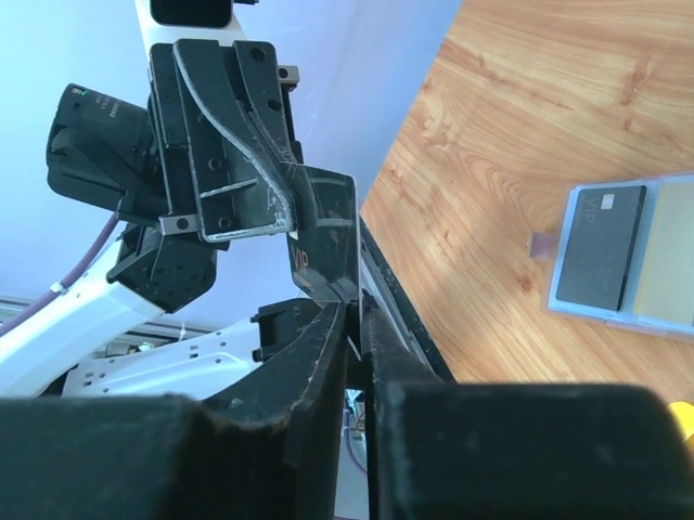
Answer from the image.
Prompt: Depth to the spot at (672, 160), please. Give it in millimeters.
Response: 290 millimeters.

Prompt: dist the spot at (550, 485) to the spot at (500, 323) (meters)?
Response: 0.388 meters.

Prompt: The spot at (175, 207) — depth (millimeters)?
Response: 245 millimeters.

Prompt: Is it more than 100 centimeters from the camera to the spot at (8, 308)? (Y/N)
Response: N.

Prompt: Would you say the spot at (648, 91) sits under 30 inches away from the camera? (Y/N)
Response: Y.

